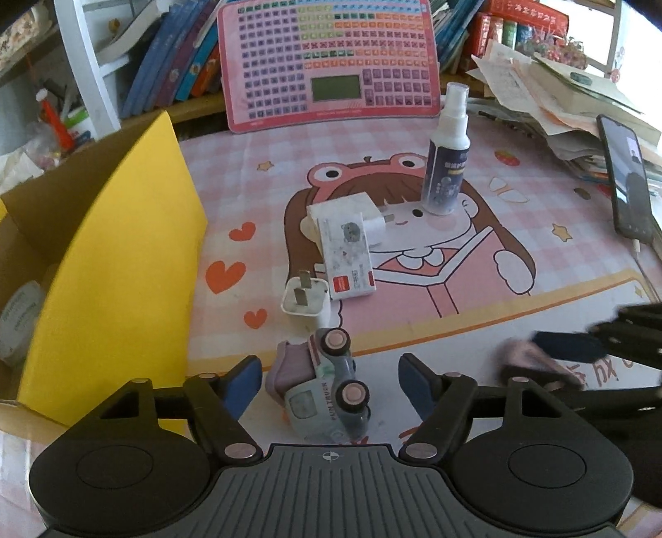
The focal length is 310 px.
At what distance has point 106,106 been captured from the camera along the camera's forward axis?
0.32m

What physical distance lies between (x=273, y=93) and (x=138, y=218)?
31.8 centimetres

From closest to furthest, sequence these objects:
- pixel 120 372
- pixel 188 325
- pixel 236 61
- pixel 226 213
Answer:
pixel 120 372 → pixel 188 325 → pixel 226 213 → pixel 236 61

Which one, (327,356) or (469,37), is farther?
(469,37)

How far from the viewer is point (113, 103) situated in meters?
0.36

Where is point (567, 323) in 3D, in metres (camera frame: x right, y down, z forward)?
(0.183, 0.029, 0.188)

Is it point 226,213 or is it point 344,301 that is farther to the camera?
point 226,213

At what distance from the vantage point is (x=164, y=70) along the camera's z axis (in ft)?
1.21

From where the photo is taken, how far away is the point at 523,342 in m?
0.18

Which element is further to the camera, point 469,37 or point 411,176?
point 469,37

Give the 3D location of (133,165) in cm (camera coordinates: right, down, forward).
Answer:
(-11.4, -6.9, 14.1)

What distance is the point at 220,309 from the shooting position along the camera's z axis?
0.21 m

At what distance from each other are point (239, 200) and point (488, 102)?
1.426 ft

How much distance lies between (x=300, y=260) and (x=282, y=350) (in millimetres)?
97

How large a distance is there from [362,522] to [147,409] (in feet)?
0.21

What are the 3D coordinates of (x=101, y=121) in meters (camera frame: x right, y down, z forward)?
(-0.369, -0.263, 0.336)

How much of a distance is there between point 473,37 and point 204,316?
0.60 m

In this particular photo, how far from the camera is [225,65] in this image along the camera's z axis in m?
0.34

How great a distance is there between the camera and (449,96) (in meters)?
0.19

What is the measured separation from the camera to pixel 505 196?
0.922ft

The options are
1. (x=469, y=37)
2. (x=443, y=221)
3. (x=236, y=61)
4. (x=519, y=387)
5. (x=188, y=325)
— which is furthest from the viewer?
(x=469, y=37)

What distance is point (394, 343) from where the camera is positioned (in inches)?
7.56

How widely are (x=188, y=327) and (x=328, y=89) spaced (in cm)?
36.1
